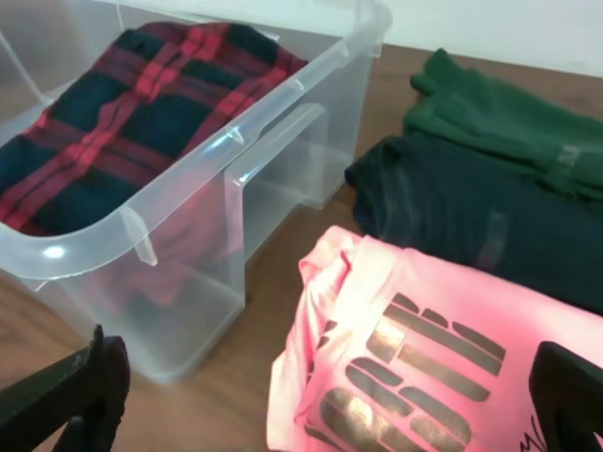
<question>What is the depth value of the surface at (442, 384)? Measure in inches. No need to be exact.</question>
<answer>8 inches</answer>
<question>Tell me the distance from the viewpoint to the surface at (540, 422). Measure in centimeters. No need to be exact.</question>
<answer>9 centimeters</answer>
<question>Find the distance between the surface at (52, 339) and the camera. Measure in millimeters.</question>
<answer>259 millimeters</answer>
